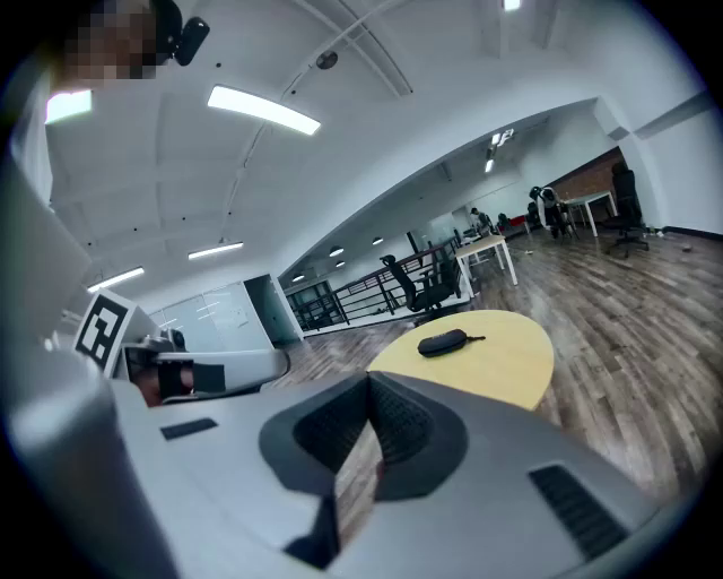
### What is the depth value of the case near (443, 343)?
20.1 inches

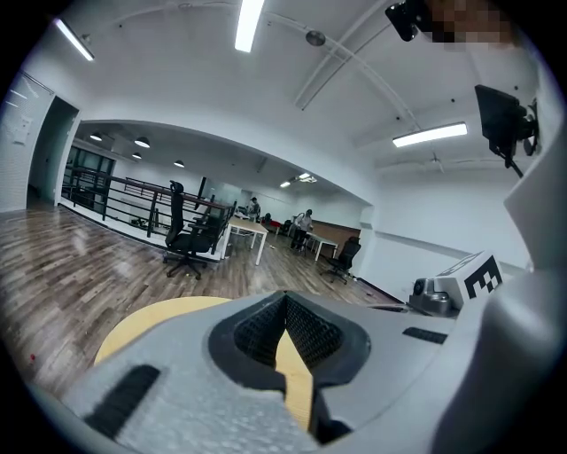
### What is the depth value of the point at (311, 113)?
95.6 inches

